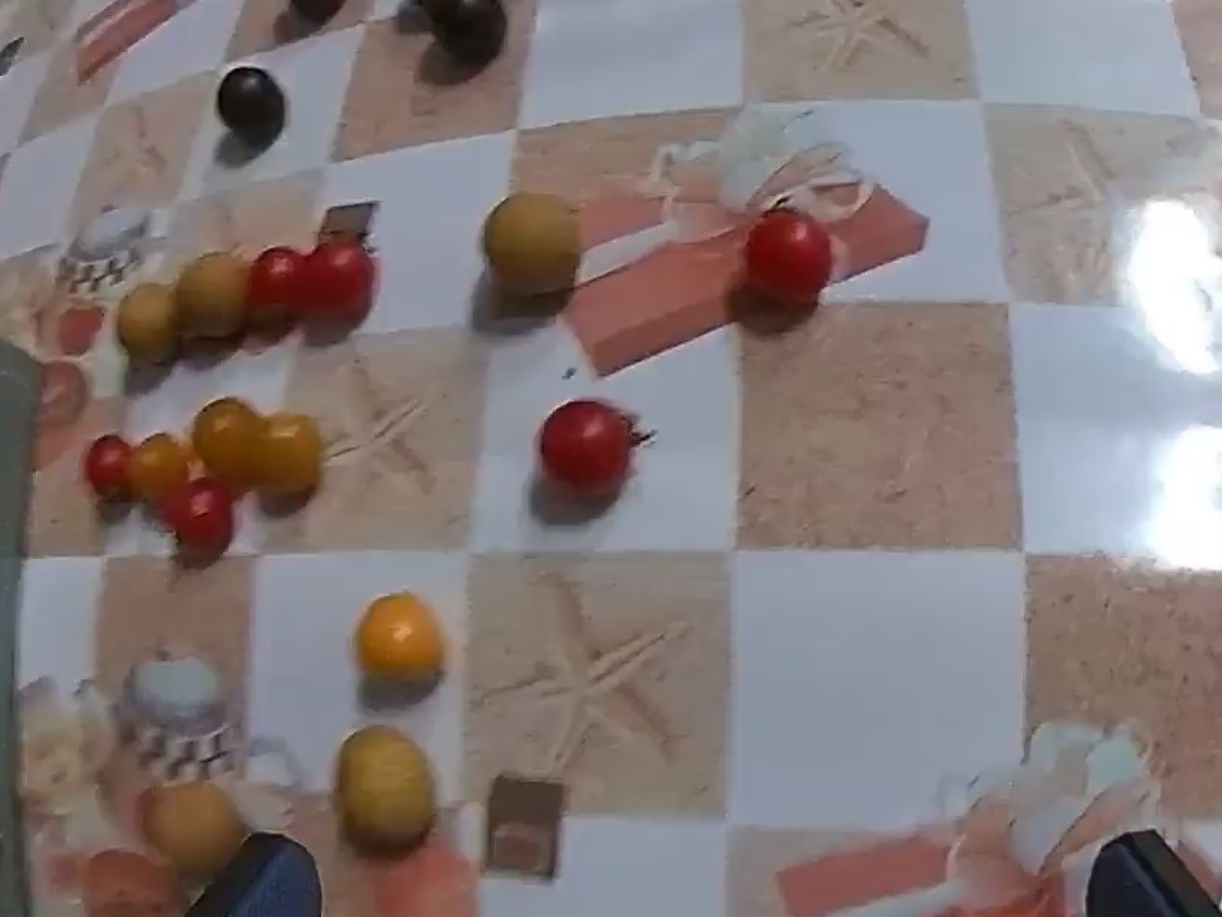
the red tomato near (793, 262)_width:
2.1 cm
the red tomato near (793, 262) distance to camera:
20.5 cm
